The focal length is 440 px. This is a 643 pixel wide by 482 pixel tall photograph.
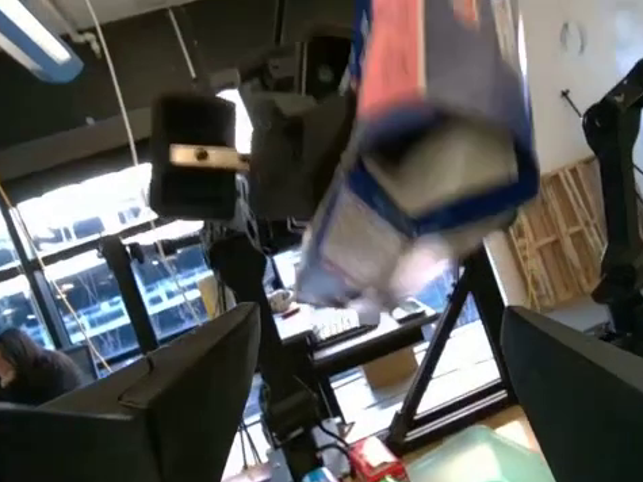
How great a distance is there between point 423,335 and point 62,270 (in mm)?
2941

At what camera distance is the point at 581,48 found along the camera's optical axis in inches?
126.48

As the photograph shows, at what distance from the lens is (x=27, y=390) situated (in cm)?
211.5

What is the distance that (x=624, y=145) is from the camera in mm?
547

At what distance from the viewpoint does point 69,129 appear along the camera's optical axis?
309.8 cm

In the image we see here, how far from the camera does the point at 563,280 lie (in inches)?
137.66

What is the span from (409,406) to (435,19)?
2.300ft

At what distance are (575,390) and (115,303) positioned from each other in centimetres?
356.8

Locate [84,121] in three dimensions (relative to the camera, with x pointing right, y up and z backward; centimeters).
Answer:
(-164.8, 83.5, -310.7)

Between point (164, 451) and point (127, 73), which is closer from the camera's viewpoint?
point (164, 451)

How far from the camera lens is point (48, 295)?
10.427 feet

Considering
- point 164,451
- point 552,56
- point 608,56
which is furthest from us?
point 552,56

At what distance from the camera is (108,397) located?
62 millimetres

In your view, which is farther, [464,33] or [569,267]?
[569,267]

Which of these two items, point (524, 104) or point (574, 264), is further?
point (574, 264)

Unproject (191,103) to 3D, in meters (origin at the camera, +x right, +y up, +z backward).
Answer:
(-0.063, 0.066, -0.214)

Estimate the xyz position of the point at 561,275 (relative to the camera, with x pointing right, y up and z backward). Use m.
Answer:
(1.966, -0.283, -3.496)

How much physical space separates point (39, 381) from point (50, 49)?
1715 mm

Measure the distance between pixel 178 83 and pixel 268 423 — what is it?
9.943ft

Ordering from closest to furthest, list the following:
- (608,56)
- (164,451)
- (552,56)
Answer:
1. (164,451)
2. (608,56)
3. (552,56)

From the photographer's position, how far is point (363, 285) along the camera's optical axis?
0.108 metres

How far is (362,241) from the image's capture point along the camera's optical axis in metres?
0.090

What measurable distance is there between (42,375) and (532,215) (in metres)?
3.456
